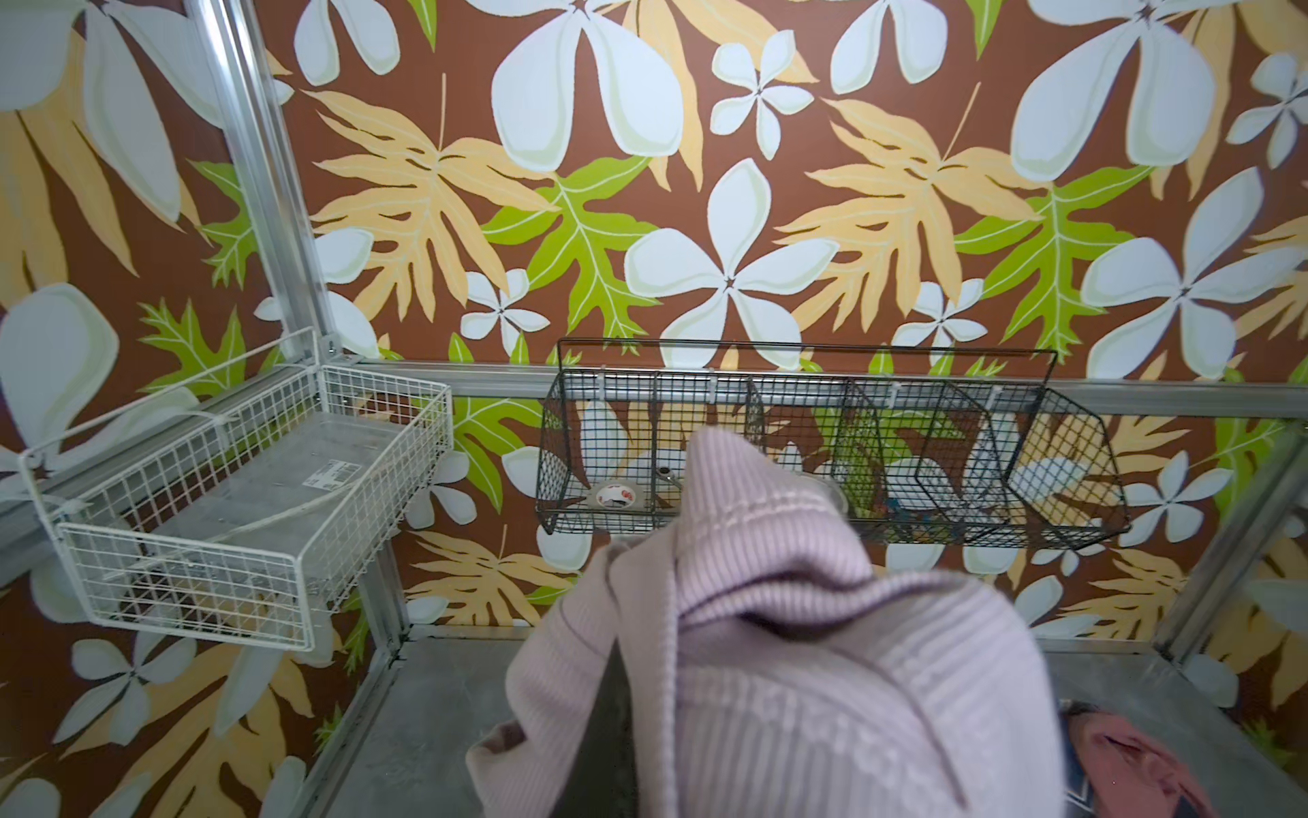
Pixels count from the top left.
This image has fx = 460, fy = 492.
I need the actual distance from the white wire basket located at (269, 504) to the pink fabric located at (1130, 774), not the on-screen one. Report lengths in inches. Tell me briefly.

About 27.4 inches apart.

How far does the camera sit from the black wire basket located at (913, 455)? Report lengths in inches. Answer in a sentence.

It's roughly 23.5 inches from the lens.

